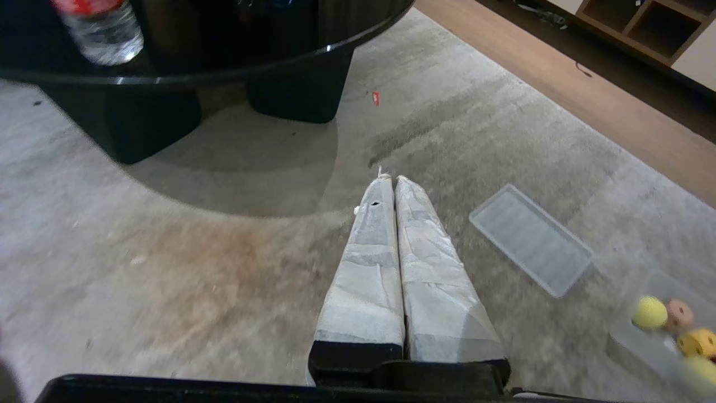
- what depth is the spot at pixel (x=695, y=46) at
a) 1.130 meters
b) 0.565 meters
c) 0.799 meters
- a)
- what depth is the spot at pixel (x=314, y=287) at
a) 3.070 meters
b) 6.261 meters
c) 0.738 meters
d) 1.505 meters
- c)
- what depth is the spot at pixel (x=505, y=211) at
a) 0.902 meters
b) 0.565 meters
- a)
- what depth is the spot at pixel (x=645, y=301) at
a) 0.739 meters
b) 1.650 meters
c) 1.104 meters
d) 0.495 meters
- a)
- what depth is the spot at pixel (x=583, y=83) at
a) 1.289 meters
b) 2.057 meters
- a)
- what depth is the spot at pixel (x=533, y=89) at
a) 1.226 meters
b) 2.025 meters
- a)
